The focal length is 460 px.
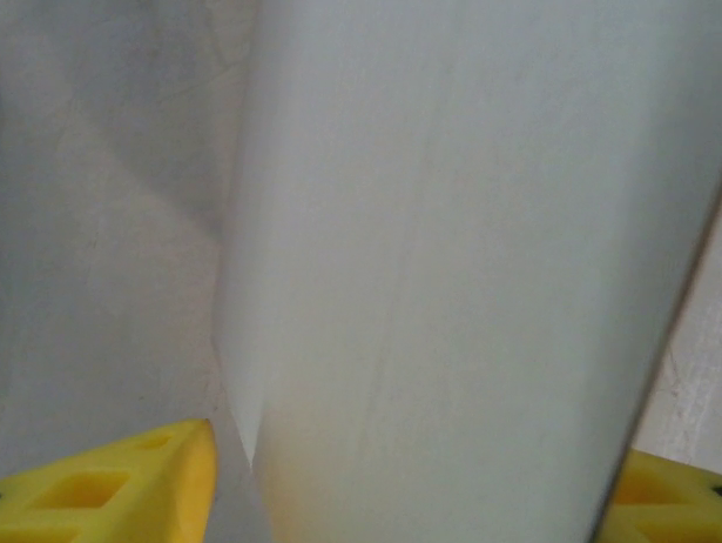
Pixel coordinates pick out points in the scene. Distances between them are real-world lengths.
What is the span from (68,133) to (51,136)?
1.2cm

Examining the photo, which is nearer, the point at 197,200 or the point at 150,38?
the point at 197,200

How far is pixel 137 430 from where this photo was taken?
0.22 m

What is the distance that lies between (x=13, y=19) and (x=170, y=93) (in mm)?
132

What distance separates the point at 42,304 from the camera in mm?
239

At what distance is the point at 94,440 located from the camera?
0.725 ft

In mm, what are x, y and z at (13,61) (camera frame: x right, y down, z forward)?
(-209, -126, 269)

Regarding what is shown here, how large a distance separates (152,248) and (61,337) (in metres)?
0.07

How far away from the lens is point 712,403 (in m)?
0.17

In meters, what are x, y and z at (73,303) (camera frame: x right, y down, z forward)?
(-0.150, 0.017, 0.235)

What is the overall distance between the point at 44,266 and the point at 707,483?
0.932 ft

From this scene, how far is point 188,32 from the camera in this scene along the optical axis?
9.55 inches

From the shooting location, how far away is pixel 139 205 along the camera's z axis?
0.23 meters

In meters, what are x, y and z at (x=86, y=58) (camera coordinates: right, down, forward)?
(-0.157, -0.122, 0.256)

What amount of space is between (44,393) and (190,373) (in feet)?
0.28

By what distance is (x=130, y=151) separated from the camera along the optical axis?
0.24 meters

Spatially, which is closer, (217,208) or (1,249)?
(217,208)

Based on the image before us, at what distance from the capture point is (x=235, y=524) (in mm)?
199

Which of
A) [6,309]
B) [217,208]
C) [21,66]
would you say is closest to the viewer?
[217,208]

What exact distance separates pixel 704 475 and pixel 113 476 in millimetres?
88

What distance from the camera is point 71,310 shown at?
23.4 cm

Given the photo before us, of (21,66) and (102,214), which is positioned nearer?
(102,214)

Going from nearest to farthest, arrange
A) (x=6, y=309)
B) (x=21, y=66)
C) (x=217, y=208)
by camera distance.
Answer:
(x=217, y=208)
(x=6, y=309)
(x=21, y=66)
